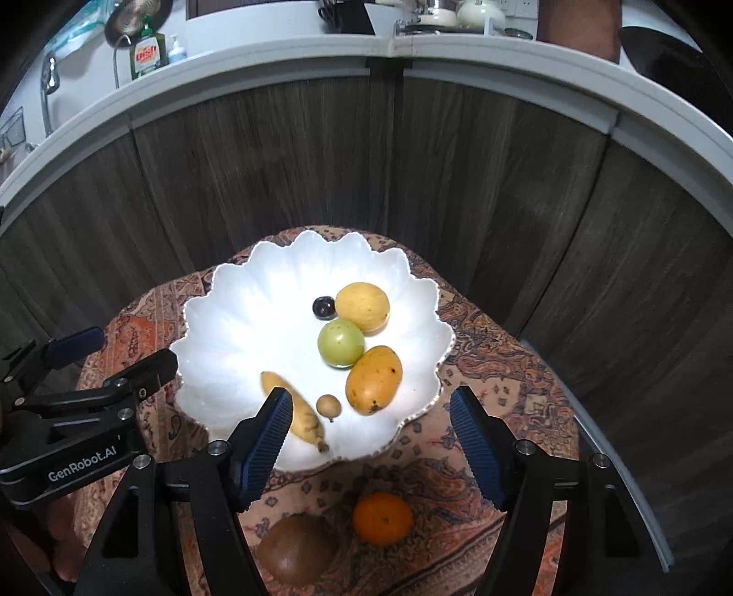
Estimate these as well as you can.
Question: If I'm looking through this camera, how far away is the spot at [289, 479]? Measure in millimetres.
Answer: 224 mm

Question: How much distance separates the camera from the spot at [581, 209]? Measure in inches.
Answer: 8.8 in

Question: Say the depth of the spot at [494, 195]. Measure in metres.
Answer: 0.324 m

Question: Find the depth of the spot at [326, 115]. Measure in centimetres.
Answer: 38.5 cm

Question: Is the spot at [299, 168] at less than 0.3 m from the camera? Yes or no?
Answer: no

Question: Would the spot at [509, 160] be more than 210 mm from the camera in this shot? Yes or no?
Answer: yes

